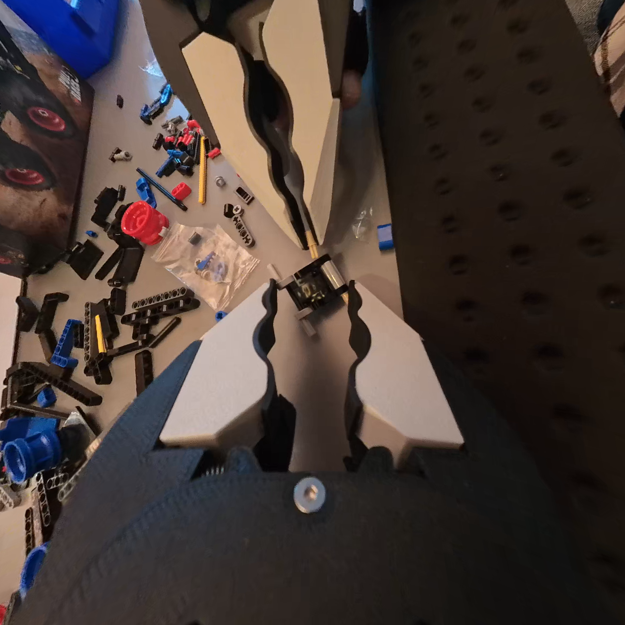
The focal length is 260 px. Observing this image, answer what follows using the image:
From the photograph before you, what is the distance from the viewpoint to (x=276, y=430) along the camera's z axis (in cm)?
14.8

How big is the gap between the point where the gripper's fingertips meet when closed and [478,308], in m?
0.08

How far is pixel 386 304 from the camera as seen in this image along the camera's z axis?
0.15 meters

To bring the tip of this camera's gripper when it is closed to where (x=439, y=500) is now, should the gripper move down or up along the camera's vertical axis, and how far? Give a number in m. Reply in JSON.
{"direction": "down", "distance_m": 0.050}

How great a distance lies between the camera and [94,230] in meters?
0.27

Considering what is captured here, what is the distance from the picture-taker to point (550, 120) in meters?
0.12

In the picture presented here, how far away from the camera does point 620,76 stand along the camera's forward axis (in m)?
0.13

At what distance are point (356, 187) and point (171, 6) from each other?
0.12 metres

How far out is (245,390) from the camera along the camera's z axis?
2.93 inches

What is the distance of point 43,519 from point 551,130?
38.4cm

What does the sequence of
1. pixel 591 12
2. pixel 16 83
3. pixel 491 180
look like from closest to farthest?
pixel 491 180, pixel 591 12, pixel 16 83

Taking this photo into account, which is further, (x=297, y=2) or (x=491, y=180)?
(x=491, y=180)

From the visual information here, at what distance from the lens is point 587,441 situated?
91 mm

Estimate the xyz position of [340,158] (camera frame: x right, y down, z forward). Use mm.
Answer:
(20, -108, 184)

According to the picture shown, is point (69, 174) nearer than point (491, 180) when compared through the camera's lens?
No

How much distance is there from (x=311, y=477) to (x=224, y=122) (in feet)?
0.49

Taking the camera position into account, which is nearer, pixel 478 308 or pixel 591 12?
pixel 478 308

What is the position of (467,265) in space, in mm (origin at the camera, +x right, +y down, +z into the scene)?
(71, -21, 119)

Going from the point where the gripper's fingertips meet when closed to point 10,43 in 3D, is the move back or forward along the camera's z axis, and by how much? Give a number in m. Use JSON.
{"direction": "forward", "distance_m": 0.118}

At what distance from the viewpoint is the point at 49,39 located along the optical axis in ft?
1.06

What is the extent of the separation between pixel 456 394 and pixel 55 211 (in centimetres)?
37.7

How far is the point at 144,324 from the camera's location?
7.90 inches

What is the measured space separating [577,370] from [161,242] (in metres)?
0.28

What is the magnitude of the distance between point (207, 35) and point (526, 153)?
153mm

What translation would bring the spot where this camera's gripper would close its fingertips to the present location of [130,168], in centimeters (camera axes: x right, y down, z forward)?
(-19.2, -13.6, 12.4)

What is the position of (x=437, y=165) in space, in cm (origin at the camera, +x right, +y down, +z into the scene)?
(6.5, -7.7, 13.7)

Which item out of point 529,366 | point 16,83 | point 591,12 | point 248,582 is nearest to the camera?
point 248,582
